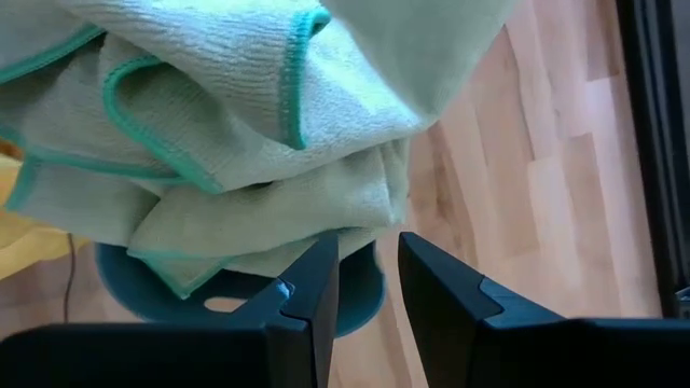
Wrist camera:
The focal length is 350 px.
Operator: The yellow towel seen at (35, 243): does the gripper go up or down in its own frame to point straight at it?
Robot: Down
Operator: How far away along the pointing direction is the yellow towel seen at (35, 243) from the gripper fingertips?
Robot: Roughly 11.9 centimetres
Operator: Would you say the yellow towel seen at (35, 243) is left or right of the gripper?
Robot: Left
